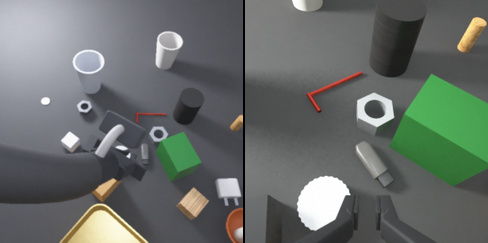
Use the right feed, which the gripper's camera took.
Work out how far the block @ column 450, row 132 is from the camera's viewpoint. about 159 mm
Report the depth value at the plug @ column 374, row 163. about 200 mm
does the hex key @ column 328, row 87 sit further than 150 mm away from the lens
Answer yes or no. yes
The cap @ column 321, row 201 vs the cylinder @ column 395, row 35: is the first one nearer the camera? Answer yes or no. yes
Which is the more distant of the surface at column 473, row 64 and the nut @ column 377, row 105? the surface at column 473, row 64
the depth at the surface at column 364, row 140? about 214 mm
